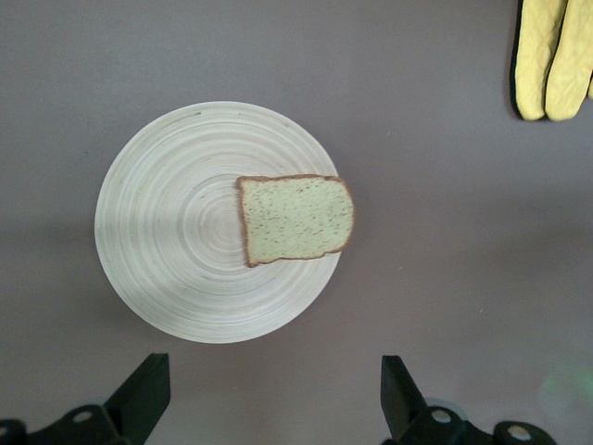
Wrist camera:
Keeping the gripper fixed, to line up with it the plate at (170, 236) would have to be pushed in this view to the right.
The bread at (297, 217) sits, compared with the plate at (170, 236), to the right in the photo.
